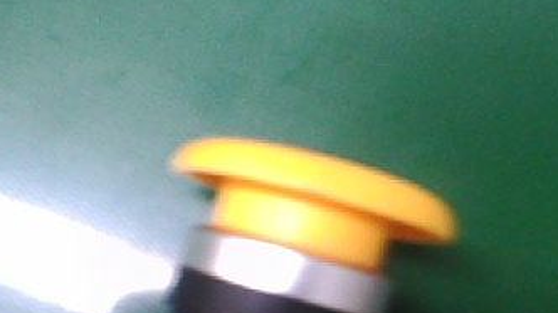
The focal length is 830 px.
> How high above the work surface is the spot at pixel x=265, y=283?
It's 3.4 centimeters up.
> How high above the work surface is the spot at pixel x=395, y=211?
Its height is 3.2 centimeters.
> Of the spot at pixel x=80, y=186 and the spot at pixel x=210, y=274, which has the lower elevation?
The spot at pixel x=80, y=186 is lower.
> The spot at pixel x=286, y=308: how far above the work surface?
Its height is 3.4 centimeters.
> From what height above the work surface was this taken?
The camera is at 13.3 centimeters.
